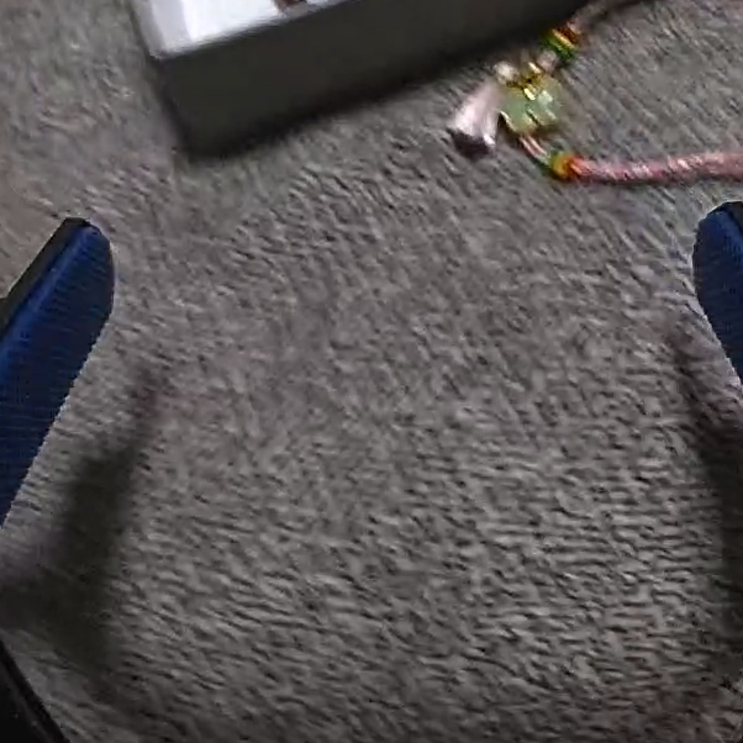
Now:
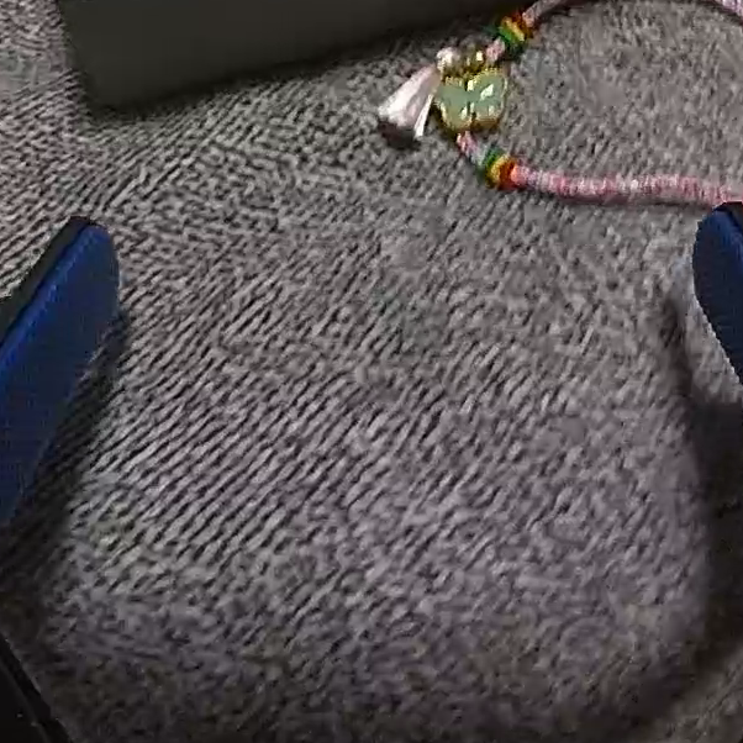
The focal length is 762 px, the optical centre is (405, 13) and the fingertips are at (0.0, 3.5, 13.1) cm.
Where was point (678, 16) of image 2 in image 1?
[709, 9]
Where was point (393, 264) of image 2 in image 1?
[477, 258]
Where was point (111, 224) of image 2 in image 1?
[223, 250]
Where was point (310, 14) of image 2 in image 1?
[380, 48]
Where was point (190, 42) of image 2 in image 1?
[276, 85]
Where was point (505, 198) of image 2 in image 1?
[571, 189]
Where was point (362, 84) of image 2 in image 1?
[432, 103]
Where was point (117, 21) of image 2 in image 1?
[207, 75]
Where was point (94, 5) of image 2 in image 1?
[186, 62]
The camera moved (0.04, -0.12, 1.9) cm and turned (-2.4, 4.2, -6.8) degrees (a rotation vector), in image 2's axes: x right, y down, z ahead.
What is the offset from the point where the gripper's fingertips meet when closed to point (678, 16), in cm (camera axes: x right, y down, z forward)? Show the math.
In image 1: (709, 9)
Lens distortion: too large to triangulate
Depth by eye: about 17.3 cm
Right of the camera: about 6.5 cm
Down from the camera: about 0.1 cm
From the fingertips = (right, down, depth) - fingertips = (6.5, 0.1, 17.3) - (0.0, 3.5, 13.1) = (6.5, -3.4, 4.2) cm
Between the fingers? no
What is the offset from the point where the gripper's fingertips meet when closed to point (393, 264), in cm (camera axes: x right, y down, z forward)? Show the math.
In image 1: (477, 258)
Lens distortion: small
Without the rotation = (477, 258) rotated by (2.4, -4.2, 6.8) degrees = (393, 226)
Parallax in y = 226 - 264 = -38 px
Pixels from centre = 226 - 13 = 213 px
Depth = (focal length * move down - pixels from centre * move ahead) / parallax = (762 * (-0.12) - 213 * 1.9) / (-38) = (-91.44 - 404.7) / (-38) = -496.14 / (-38) = 13.1 cm
Right of the camera: about -0.2 cm
Down from the camera: about 4.5 cm
From the fingertips = (right, down, depth) - fingertips = (-0.2, 4.5, 13.1) - (0.0, 3.5, 13.1) = (-0.2, 1.0, 0.0) cm
Between the fingers? yes
